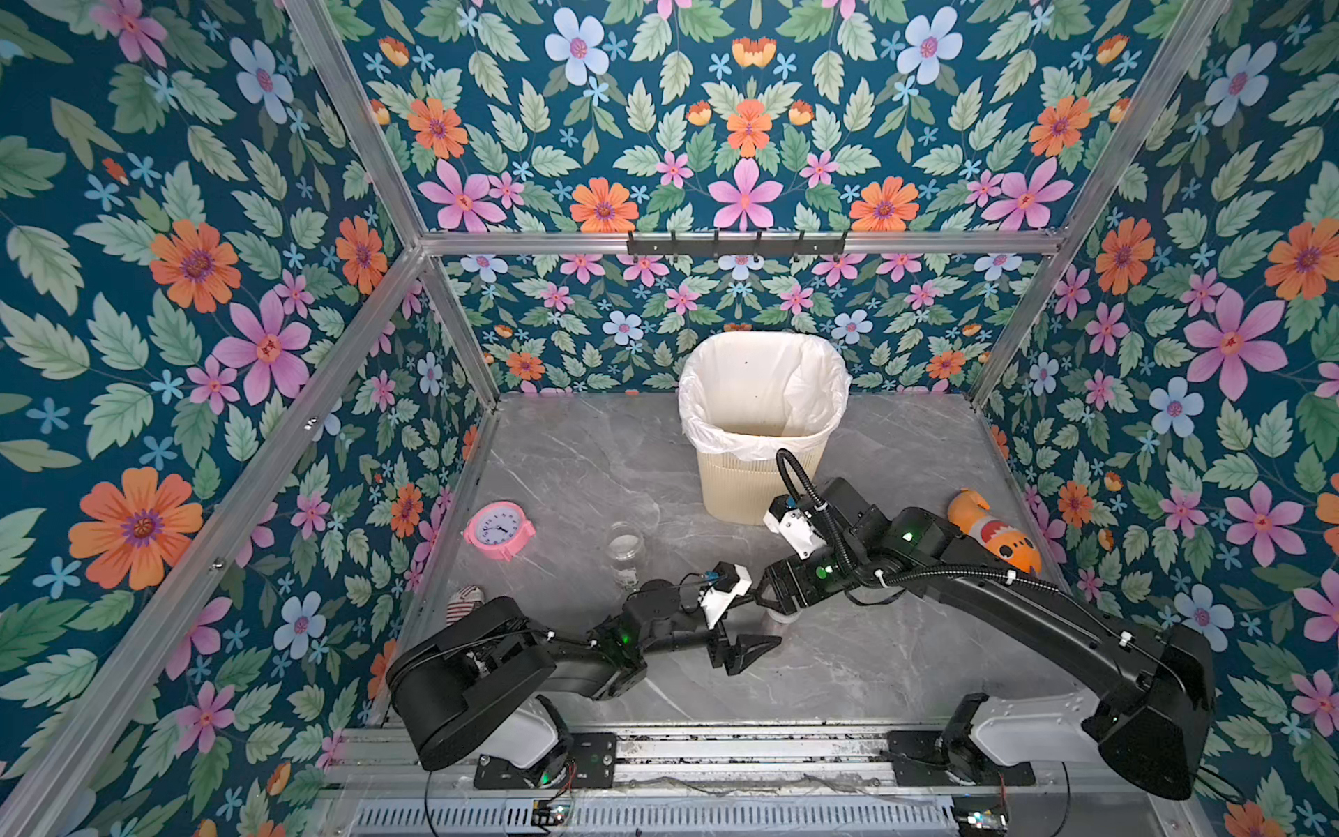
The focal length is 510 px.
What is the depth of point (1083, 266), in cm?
92.7
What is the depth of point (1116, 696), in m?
0.42
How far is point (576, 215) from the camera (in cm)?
92.2
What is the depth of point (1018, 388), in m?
1.13
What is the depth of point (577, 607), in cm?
89.2
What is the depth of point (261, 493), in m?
0.60
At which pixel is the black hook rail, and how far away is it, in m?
(672, 245), 0.934 m
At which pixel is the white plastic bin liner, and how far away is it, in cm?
(759, 395), 98.4 cm
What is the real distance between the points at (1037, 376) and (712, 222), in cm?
73.6
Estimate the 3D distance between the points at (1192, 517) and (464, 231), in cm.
126.0
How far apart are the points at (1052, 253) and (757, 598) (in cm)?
84.5
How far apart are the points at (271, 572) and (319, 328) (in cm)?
34.3
